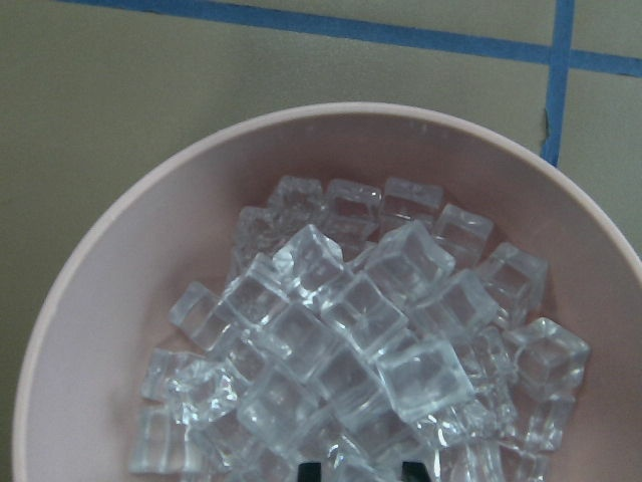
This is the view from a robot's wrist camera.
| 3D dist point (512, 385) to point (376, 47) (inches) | 7 |
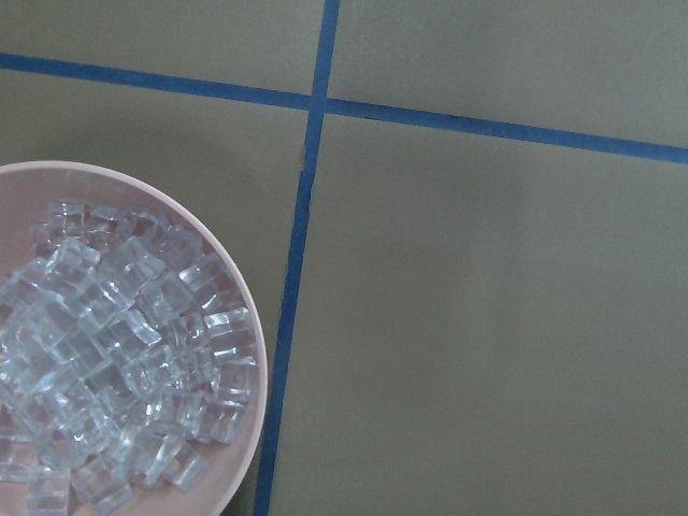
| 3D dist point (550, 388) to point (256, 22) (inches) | 12 |
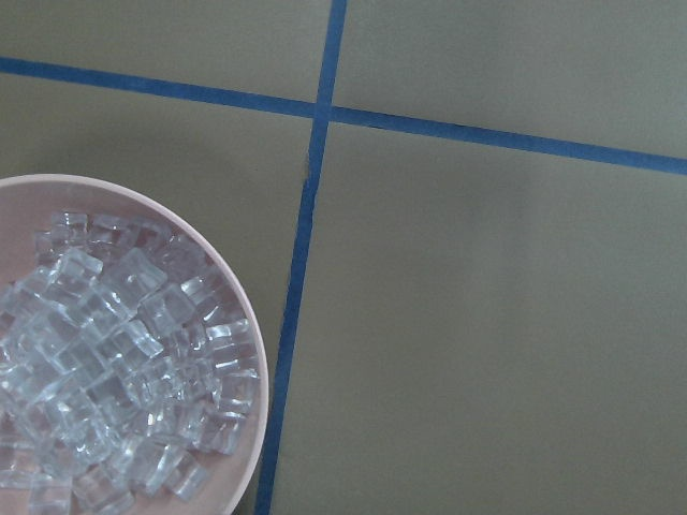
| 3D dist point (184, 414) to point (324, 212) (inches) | 6 |
